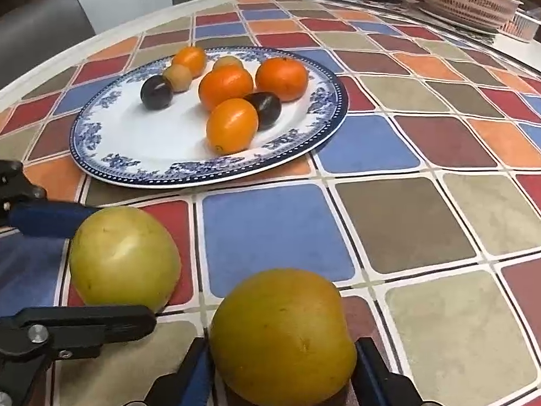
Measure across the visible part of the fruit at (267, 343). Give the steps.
True size ~ 4.4 cm
Endpoints: (213, 358), (346, 322)
Apparent size = sqrt((346 - 213)**2 + (358 - 322)**2) = 138 px
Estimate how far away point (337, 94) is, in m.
0.236
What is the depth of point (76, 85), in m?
0.301
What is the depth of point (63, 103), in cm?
27.4
